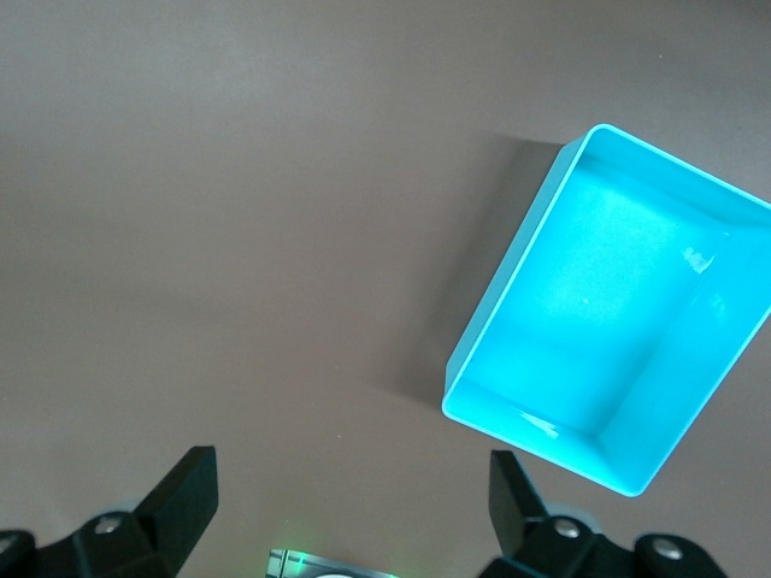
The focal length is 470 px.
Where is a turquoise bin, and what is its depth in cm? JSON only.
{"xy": [628, 295], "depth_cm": 55.0}
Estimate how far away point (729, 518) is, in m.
0.610
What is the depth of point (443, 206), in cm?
53.6
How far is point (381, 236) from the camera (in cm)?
54.7
